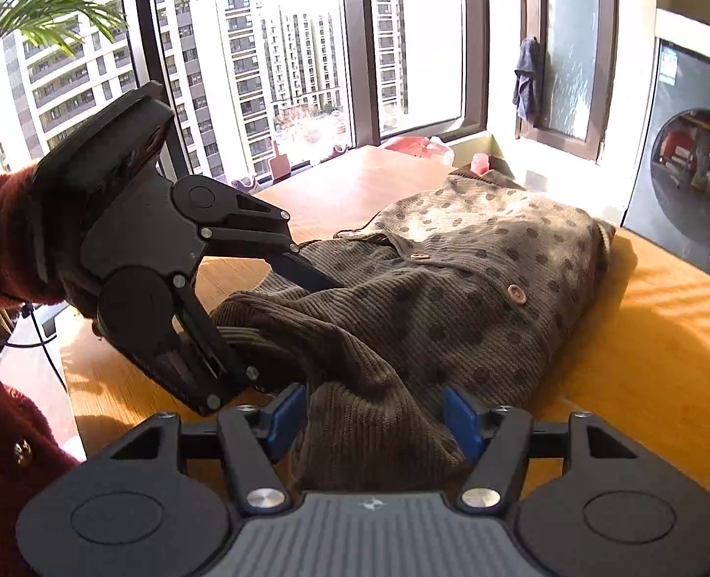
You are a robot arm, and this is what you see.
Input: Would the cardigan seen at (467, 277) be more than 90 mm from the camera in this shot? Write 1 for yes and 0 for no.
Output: 1
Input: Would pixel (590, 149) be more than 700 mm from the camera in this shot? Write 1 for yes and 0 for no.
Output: 1
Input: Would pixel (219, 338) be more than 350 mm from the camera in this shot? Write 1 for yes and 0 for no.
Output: 0
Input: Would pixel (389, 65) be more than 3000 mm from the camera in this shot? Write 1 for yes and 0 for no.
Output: 0
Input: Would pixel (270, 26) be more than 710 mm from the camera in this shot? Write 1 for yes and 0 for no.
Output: 1
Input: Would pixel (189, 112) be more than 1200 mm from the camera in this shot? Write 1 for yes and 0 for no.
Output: 0
